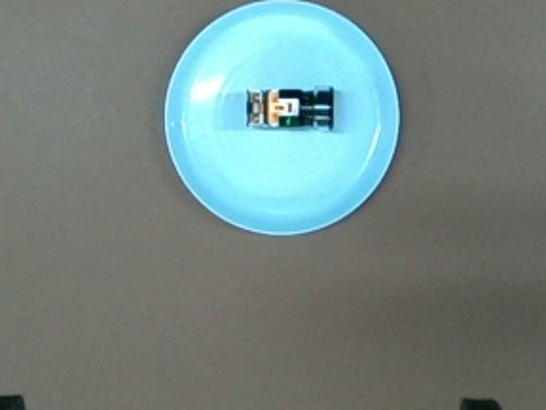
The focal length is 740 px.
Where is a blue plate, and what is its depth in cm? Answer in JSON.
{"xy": [272, 181], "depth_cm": 59.6}
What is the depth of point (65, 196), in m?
0.60
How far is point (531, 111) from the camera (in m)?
0.60
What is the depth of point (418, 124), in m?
0.60
